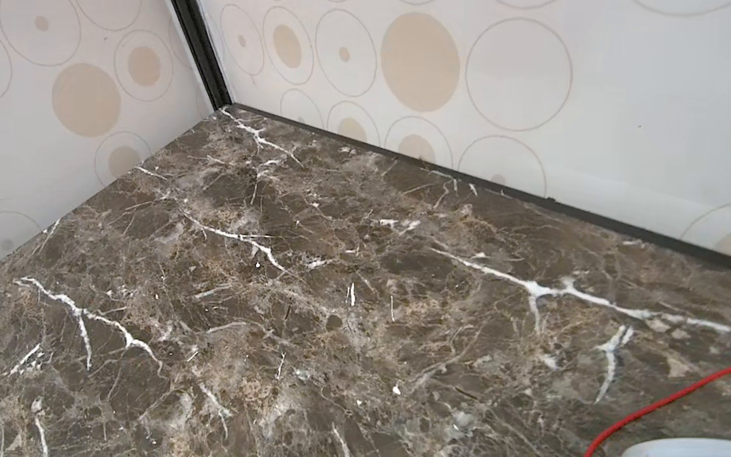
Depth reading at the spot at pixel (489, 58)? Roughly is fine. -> 47cm
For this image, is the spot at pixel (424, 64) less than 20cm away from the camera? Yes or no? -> No
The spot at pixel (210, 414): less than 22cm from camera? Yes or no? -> No
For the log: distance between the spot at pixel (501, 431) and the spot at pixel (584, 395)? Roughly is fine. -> 6cm
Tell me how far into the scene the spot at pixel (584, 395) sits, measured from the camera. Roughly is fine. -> 32cm
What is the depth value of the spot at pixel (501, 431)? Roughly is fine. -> 31cm
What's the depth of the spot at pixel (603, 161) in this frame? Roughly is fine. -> 45cm
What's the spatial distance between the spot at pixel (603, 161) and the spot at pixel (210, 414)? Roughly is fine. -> 42cm
